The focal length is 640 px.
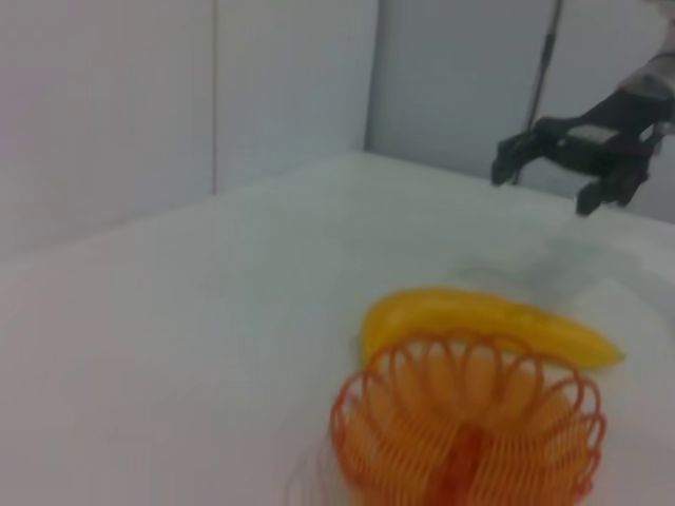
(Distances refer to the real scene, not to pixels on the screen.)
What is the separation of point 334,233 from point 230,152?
17.6cm

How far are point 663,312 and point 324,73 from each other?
1.755ft

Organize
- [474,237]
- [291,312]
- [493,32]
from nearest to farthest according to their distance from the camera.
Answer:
[291,312] < [474,237] < [493,32]

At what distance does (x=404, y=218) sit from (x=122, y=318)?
1.245 feet

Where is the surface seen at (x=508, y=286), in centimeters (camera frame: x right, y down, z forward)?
(17.1, 2.9, 61.8)

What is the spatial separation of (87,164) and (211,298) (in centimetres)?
18.5

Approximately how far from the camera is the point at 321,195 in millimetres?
819

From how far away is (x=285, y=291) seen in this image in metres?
0.564

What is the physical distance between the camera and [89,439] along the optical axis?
371 millimetres

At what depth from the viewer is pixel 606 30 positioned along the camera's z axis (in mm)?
857

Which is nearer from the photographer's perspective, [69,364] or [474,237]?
[69,364]

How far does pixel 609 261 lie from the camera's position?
0.701 metres

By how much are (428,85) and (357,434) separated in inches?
30.10

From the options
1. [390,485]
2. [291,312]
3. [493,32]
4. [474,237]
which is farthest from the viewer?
[493,32]

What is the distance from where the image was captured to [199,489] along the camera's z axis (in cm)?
34.3

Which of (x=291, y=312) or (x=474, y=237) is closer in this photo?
(x=291, y=312)

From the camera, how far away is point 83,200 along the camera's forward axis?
611mm

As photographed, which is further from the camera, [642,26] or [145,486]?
[642,26]

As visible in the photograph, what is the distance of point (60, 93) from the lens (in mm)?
554

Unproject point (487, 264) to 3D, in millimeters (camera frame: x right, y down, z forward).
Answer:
(163, 9, 666)

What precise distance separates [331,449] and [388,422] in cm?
4.1

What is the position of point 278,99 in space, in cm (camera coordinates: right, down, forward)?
(-6.6, -20.1, 82.8)

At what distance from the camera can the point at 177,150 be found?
697 millimetres
